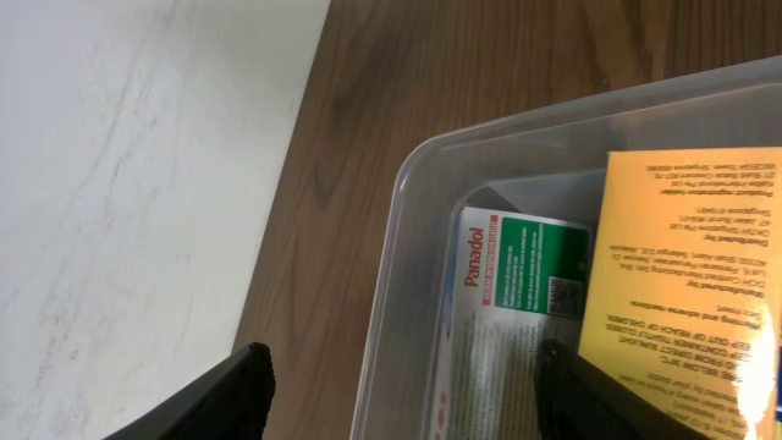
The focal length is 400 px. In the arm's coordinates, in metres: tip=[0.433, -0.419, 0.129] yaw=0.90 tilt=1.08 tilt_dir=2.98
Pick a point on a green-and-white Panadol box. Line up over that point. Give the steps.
Green-and-white Panadol box: at (513, 281)
Going straight down, the gripper lands at: (513, 375)
Offset right in the picture: about 0.005 m
Offset up in the picture: about 0.032 m
Picture right, in the arm's axes = (cos(yaw), sin(yaw)) = (cos(0.90), sin(0.90)) = (0.622, 0.783)
Picture up, in the arm's axes = (-sin(yaw), cos(yaw)) = (-0.783, 0.622)
Move = offset right * picture right + offset up * picture up = 0.005 * (0.622, 0.783) + 0.032 * (-0.783, 0.622) = (-0.022, 0.024) m
New position = tip + move = (0.433, -0.419) + (-0.022, 0.024) = (0.411, -0.395) m
Distance to move = sqrt((-0.022)^2 + 0.024^2) = 0.033 m
Lined up to begin with (within 0.02 m)? 0.033 >= 0.02, so no
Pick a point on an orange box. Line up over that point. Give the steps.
Orange box: at (684, 269)
Going straight down, the gripper lands at: (513, 375)
Offset right in the picture: about 0.059 m
Offset up in the picture: about 0.020 m
Picture right, in the arm's axes = (cos(yaw), sin(yaw)) = (cos(0.90), sin(0.90)) = (0.622, 0.783)
Picture up, in the arm's axes = (-sin(yaw), cos(yaw)) = (-0.783, 0.622)
Move = offset right * picture right + offset up * picture up = 0.059 * (0.622, 0.783) + 0.020 * (-0.783, 0.622) = (0.021, 0.059) m
New position = tip + move = (0.433, -0.419) + (0.021, 0.059) = (0.454, -0.360) m
Distance to move = sqrt(0.021^2 + 0.059^2) = 0.063 m
Lined up to begin with (within 0.02 m)? 0.063 >= 0.02, so no
